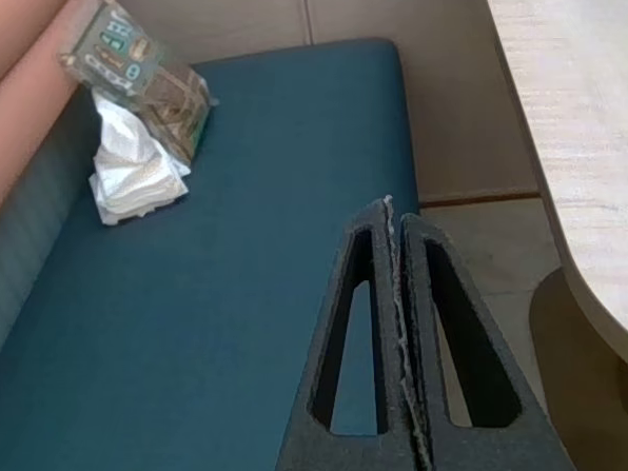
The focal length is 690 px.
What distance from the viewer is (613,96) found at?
528 millimetres

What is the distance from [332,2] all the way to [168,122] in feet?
1.76

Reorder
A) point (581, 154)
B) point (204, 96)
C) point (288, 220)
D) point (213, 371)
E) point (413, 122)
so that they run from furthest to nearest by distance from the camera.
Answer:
point (413, 122), point (204, 96), point (288, 220), point (213, 371), point (581, 154)

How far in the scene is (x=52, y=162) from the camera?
1.08 metres

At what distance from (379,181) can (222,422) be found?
0.46 m

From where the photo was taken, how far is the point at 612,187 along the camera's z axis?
442mm

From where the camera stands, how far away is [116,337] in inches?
34.35

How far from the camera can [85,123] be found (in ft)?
3.98

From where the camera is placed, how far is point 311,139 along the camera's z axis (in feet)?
3.86

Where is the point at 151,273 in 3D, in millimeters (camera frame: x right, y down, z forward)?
(-226, 52, 961)

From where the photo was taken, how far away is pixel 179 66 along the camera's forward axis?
1.22 m

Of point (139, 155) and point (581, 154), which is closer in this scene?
point (581, 154)

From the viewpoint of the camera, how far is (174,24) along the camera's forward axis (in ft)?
5.02

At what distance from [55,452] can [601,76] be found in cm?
65.9

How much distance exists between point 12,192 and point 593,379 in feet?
3.17

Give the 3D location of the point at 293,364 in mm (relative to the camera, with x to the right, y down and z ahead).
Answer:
(-23, 146, 781)

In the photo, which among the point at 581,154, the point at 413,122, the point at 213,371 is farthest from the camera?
the point at 413,122

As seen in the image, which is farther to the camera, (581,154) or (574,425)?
(574,425)

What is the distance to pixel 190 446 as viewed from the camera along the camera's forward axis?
28.33 inches

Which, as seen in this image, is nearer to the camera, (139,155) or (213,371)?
(213,371)

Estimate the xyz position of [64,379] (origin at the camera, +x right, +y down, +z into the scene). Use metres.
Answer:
(-0.301, 0.175, 0.831)

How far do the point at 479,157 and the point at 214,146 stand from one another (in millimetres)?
763

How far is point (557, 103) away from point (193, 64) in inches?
44.66
